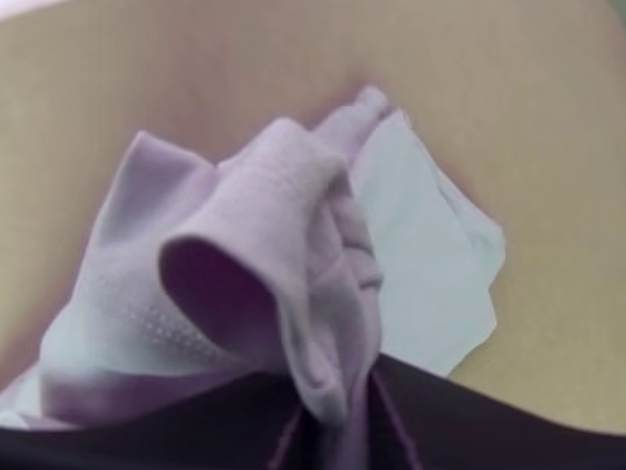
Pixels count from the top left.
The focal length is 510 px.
From this vantage point, how far off is the t-shirt at 423,251? In centimeters, please. Return JSON.
Answer: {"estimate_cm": 36.0}
Checking: how far is pixel 469,8 from my camera right now? In centimeters, please. Return JSON.
Answer: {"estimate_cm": 47.6}
From this vantage point, how far off is pixel 464,217? In centimeters, please. Return JSON.
Answer: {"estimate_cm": 38.6}
